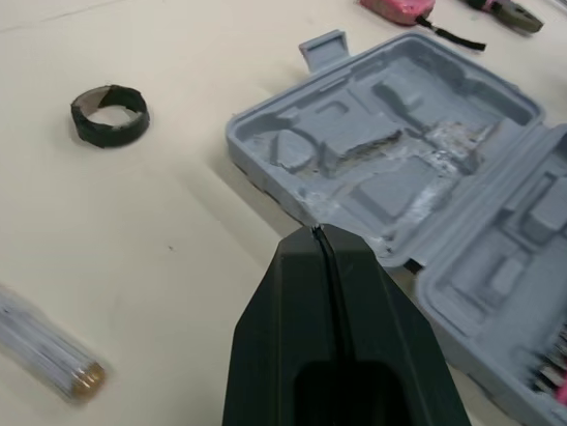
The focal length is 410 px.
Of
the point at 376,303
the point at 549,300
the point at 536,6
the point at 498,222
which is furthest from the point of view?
the point at 536,6

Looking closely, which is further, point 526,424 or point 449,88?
point 449,88

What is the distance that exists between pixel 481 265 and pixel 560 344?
46 mm

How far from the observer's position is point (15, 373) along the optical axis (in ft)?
0.50

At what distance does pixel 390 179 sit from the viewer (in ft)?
0.76

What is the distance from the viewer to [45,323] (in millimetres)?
164

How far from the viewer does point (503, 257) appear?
0.21 meters

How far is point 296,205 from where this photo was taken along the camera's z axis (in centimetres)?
20.1

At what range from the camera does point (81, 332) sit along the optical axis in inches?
6.46

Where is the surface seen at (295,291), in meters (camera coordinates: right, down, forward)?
(0.002, 0.013, 0.068)

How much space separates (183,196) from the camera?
0.21 m

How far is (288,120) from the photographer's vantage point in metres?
0.24

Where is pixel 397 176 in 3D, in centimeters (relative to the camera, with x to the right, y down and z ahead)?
(6.6, -2.1, 23.5)

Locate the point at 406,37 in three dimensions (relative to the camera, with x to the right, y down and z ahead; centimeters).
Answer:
(9.5, -13.6, 31.3)

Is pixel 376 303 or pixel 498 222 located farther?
pixel 498 222

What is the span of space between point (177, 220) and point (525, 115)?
9.73 inches

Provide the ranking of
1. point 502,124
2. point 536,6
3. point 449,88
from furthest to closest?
1. point 536,6
2. point 449,88
3. point 502,124

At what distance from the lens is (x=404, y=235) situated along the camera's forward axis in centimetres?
21.1

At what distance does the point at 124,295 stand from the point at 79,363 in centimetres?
3.3

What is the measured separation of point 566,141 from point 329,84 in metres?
0.16

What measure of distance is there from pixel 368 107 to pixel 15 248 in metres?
0.21

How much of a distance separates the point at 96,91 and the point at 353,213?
0.540 feet

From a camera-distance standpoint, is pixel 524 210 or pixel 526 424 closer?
pixel 526 424
